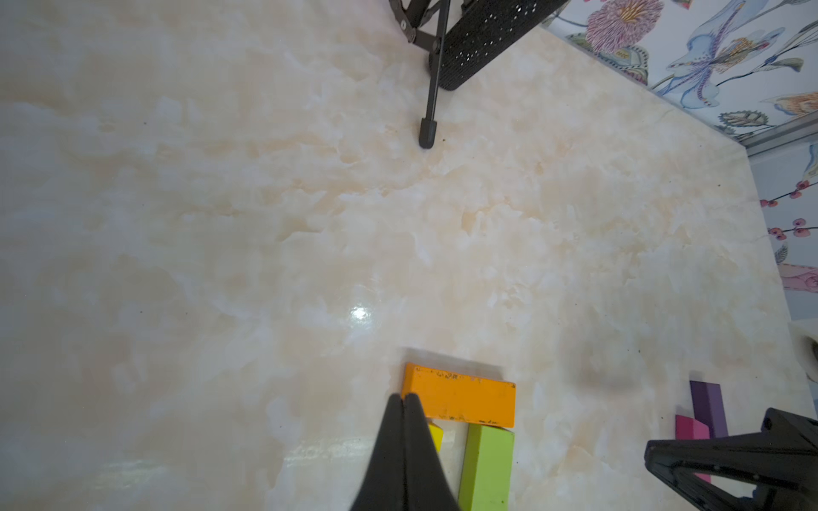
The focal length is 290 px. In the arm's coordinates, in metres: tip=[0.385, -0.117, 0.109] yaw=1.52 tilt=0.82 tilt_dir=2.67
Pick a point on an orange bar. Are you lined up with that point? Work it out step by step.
Orange bar: pixel (465, 397)
Going straight down, the gripper lands at: (343, 373)
Offset right in the picture ≈ 0.082 m
Offset up in the picture ≈ -0.017 m
Picture right, in the arm's axes = (cos(yaw), sin(yaw)) = (cos(1.52), sin(1.52)) = (0.051, 0.999)
Picture up, in the arm's axes = (-sin(yaw), cos(yaw)) = (-0.999, 0.051)
Move = offset right × picture right + offset up × picture up = 0.082 × (0.051, 0.999) + (-0.017) × (-0.999, 0.051) = (0.021, 0.081) m
Goal = tip + move = (0.385, -0.117) + (0.021, 0.081) = (0.406, -0.036) m
Length of the move = √(0.021² + 0.081²) = 0.084 m
Lined up (within 0.02 m)? 0.084 ≥ 0.02, so no
